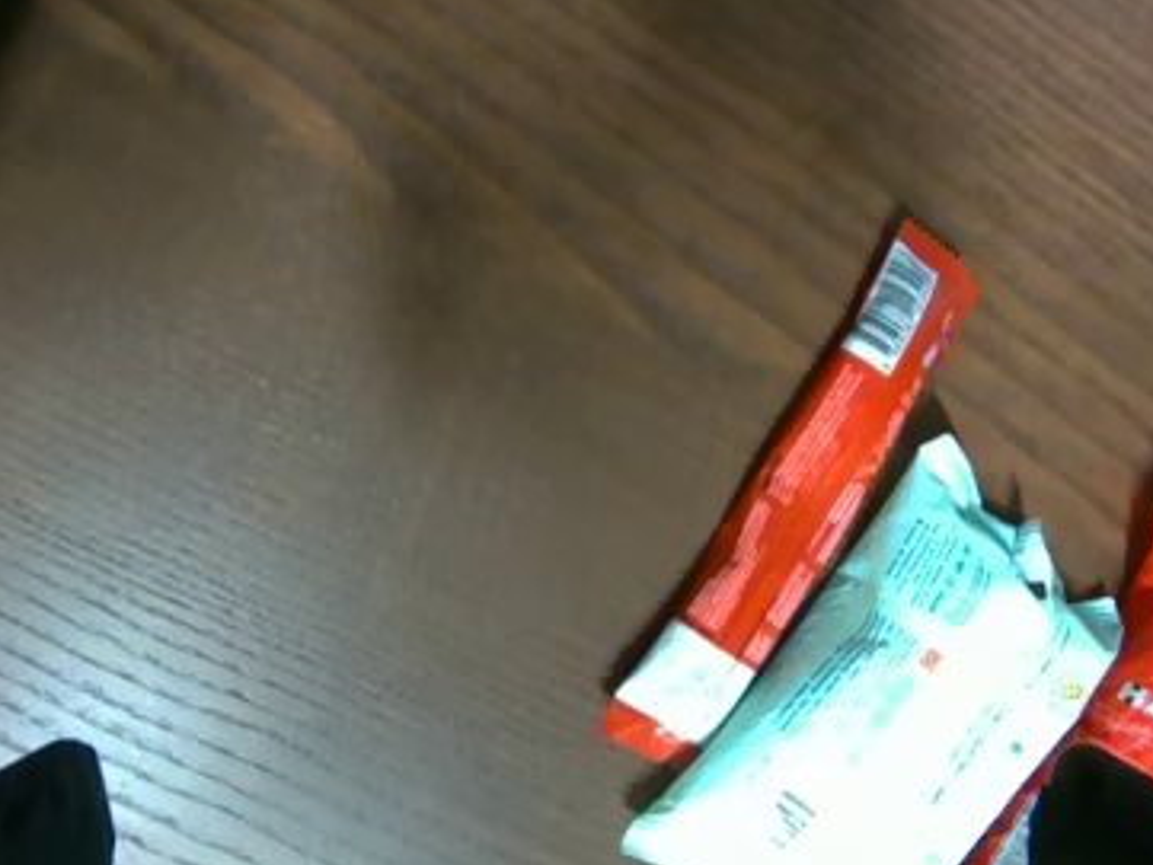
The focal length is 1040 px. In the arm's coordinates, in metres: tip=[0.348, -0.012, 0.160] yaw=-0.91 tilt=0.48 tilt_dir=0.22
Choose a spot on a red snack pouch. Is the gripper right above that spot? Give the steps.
Red snack pouch: pixel (771, 550)
Where the gripper would land: (413, 556)
Error right in the image: about 0.090 m
Error up in the image: about 0.001 m
Image right, in the arm's axes = (cos(yaw), sin(yaw)) = (cos(-0.91), sin(-0.91)) = (0.614, -0.790)
Image up, in the arm's axes = (-sin(yaw), cos(yaw)) = (0.790, 0.614)
Move = error right * image right + error up * image up = 0.090 * (0.614, -0.790) + 0.001 * (0.790, 0.614) = (0.056, -0.070) m
New position = tip + move = (0.348, -0.012) + (0.056, -0.070) = (0.404, -0.082) m
Distance to move = sqrt(0.056^2 + (-0.070)^2) = 0.090 m
Lined up (within 0.02 m)? 0.090 >= 0.02, so no
